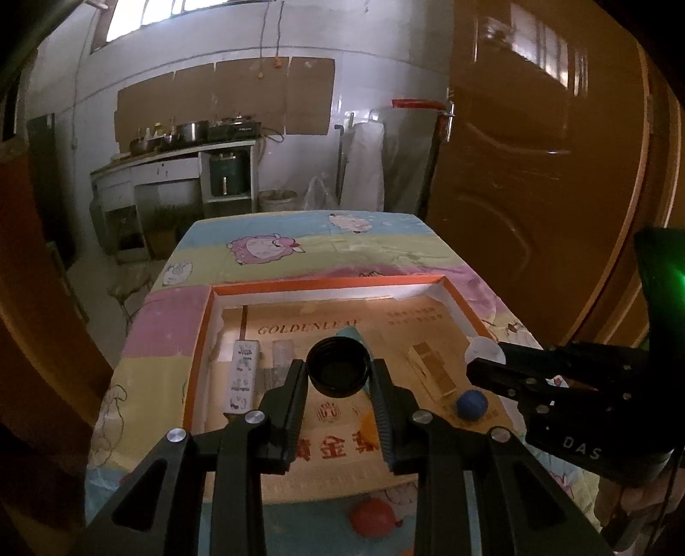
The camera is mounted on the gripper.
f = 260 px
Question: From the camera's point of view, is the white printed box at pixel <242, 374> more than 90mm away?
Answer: Yes.

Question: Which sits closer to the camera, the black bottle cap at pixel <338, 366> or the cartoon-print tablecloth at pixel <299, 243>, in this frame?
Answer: black bottle cap

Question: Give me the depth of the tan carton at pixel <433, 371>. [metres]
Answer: 0.226

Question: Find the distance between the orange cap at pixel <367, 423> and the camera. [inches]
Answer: 7.5

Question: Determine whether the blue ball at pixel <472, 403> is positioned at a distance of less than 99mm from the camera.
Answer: No.

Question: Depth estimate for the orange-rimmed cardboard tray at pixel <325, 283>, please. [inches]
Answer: 12.1

